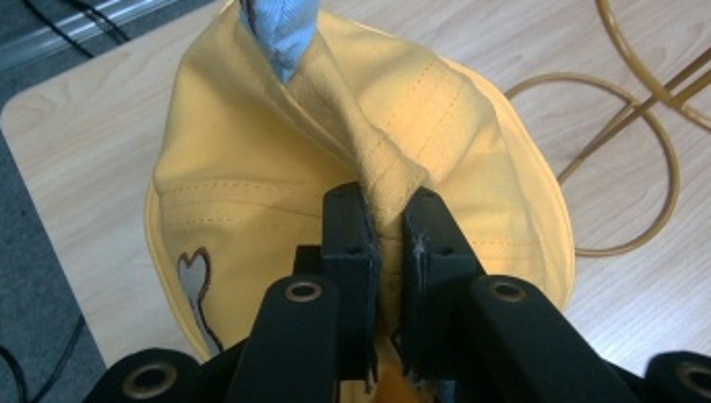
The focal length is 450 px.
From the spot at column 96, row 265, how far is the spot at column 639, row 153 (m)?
The distance is about 0.442 metres.
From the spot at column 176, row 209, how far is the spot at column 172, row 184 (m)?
The distance is about 0.008 metres.
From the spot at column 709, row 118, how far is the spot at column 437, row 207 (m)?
The distance is about 0.415 metres.
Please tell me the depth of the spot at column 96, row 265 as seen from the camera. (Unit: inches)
The camera is 12.8 inches from the spot at column 96, row 265.
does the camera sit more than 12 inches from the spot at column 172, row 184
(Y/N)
N
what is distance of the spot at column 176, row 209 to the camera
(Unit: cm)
Looks like 12.9 centimetres.
